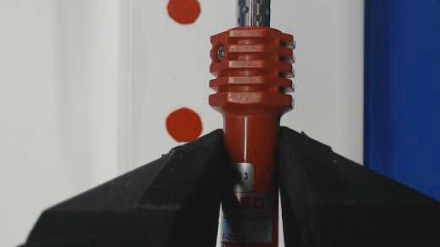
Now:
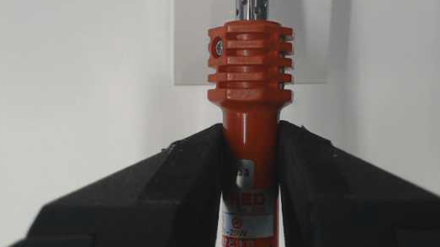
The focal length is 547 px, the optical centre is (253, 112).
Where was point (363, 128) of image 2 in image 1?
hidden
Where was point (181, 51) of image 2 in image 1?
hidden
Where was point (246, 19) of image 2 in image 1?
moved
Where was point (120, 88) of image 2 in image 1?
hidden
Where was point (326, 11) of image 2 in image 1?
hidden
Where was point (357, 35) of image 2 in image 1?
hidden
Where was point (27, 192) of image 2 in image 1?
out of view
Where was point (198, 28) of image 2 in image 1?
hidden
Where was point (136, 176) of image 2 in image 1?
on the gripper
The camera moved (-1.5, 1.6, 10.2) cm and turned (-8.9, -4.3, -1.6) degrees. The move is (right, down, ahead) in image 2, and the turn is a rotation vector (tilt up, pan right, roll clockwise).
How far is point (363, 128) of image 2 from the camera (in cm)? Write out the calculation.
Same point in image 1: hidden, so can't triangulate
Estimated depth ≈ 22.4 cm
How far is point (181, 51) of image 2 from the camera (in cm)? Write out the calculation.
Same point in image 1: hidden, so can't triangulate
Estimated depth ≈ 18.4 cm
